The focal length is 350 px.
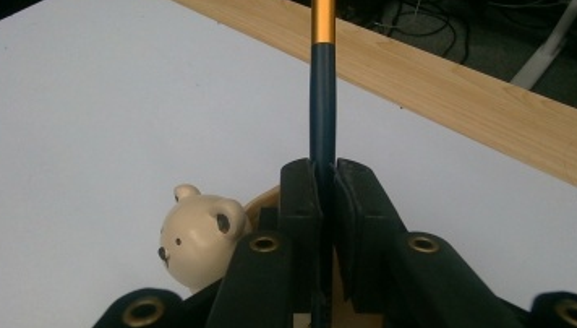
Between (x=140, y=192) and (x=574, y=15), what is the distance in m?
1.51

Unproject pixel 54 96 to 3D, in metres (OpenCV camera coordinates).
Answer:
(-0.197, -0.056, 0.298)

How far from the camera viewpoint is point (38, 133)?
10.65 inches

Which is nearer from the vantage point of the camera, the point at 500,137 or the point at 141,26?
the point at 500,137

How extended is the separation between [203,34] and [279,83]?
0.11 meters

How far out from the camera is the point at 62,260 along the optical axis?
0.20 m

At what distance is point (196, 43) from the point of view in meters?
0.33

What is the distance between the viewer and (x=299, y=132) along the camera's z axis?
25.2 centimetres

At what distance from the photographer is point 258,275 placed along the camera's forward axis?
64 millimetres

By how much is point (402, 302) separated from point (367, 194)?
2.9 centimetres

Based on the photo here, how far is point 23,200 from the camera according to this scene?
0.762ft

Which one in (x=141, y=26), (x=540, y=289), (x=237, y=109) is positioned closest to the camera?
(x=540, y=289)

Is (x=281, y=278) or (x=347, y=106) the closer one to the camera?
(x=281, y=278)

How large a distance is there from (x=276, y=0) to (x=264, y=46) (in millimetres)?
117

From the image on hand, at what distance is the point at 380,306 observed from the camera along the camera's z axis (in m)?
0.08

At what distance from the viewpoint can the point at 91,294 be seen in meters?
0.19

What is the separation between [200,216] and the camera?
93mm

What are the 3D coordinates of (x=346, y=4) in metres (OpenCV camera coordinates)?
(0.245, -0.676, 1.512)

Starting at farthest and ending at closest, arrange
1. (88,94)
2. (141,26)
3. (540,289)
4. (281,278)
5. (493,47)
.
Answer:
(493,47)
(141,26)
(88,94)
(540,289)
(281,278)

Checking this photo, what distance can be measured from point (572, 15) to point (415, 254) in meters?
1.54

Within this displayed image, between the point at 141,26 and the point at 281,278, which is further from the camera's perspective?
the point at 141,26

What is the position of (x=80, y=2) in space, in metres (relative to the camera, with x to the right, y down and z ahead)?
(-0.230, -0.178, 0.396)

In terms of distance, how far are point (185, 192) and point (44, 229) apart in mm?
165
